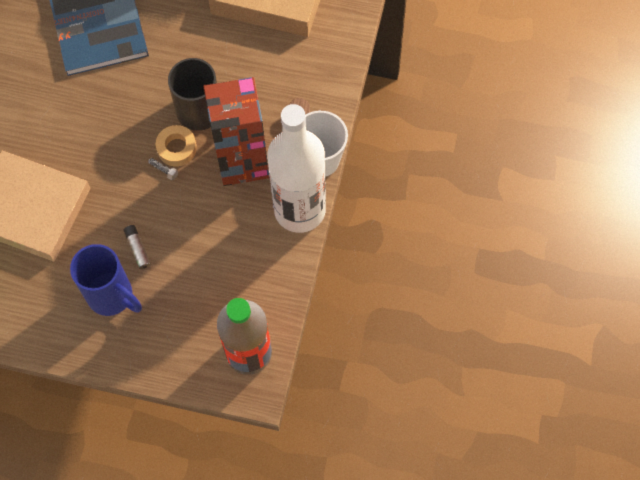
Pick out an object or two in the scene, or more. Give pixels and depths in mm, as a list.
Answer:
- mug (191, 86): 1843 mm

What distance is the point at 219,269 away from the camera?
1.757 meters

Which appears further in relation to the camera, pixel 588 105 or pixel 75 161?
pixel 588 105

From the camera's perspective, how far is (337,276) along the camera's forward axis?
2.407m

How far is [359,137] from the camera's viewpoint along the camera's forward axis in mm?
2516

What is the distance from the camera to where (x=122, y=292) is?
164.4 centimetres

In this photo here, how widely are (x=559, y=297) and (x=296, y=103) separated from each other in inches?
32.34

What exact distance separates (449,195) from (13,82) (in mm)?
956

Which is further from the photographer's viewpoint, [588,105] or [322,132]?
[588,105]

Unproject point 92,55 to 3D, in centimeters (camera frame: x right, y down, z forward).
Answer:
(-34.9, -28.3, 186.9)

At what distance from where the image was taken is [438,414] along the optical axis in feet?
7.562

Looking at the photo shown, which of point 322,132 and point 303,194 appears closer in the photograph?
point 303,194

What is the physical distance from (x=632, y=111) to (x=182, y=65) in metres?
1.134

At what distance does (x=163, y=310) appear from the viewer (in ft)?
5.696

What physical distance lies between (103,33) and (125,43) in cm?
3.9

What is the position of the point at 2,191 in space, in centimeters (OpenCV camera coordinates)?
(-46.2, -7.1, 177.5)

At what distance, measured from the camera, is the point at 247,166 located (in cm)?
175.6

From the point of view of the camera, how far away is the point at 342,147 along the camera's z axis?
173.2cm
